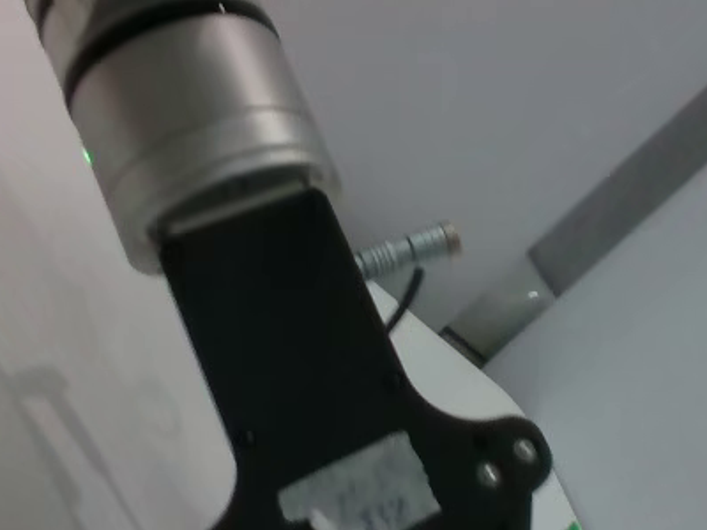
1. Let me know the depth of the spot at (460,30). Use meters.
It's 0.738m away.
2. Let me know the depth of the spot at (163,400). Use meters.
It's 0.334m away.
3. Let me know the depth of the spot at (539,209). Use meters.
It's 0.846m away.
